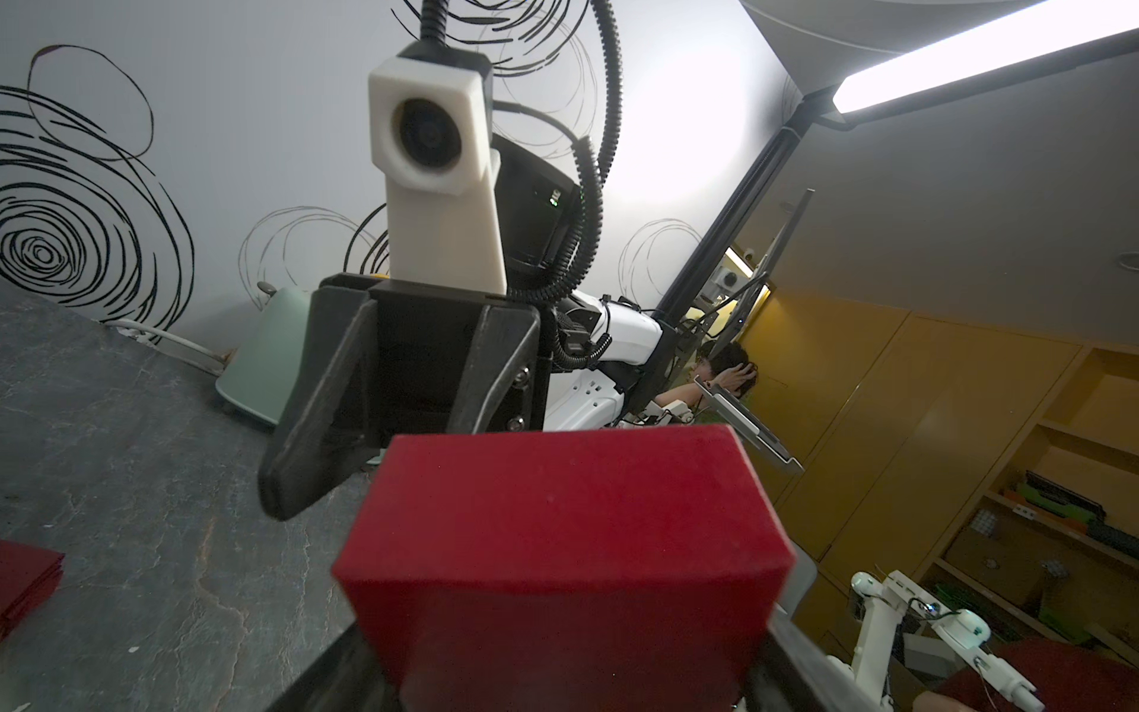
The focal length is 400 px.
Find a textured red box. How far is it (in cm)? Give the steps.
Pixel: (555, 569)
Edge pixels: (333, 569), (789, 569)
Size in pixels = 789 − 333 = 456 px
True size ≈ 8.3 cm
Depth = focal length × true size ÷ size in pixels = 400 × 8.3 ÷ 456 = 7.3 cm
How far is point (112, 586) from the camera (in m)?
0.288
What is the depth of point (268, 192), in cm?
56.2
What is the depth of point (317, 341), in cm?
13.2
